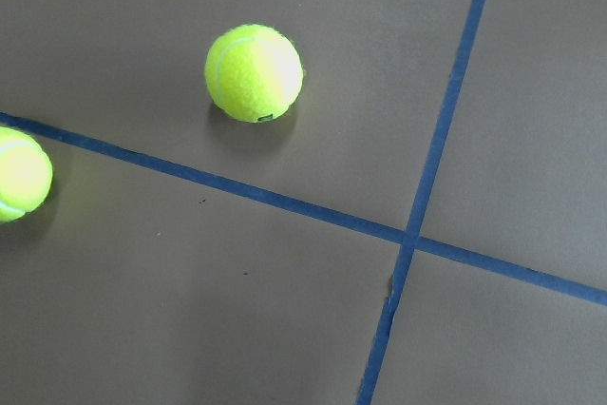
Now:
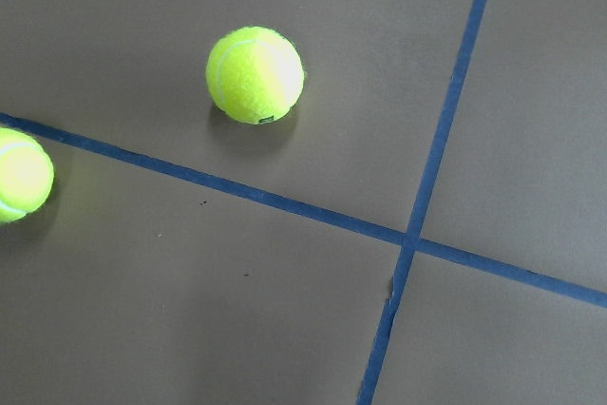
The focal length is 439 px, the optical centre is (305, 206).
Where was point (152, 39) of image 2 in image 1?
[151, 38]
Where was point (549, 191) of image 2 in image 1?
[549, 189]
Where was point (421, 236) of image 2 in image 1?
[420, 234]
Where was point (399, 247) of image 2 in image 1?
[398, 245]
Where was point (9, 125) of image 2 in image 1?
[7, 125]
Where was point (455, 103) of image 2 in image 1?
[454, 101]
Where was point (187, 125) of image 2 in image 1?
[186, 124]
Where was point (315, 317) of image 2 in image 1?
[315, 315]
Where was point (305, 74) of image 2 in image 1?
[304, 72]
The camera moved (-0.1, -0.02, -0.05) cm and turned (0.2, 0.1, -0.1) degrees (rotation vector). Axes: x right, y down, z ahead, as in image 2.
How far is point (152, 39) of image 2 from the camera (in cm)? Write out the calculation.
In image 1: (151, 38)
Lens distortion: small
Corrected for the turn = (151, 38) rotated by (-0.2, -0.1, 0.1) degrees = (151, 39)
Shift in x = 151 - 152 = -1 px, too small to triangulate
Estimated depth ≈ 36.1 cm
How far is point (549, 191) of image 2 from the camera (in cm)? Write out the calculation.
In image 1: (549, 189)
Lens distortion: small
Corrected for the turn = (549, 189) rotated by (-0.2, -0.1, 0.1) degrees = (548, 191)
Shift in x = 548 - 549 = -1 px, too small to triangulate
Estimated depth ≈ 32.3 cm
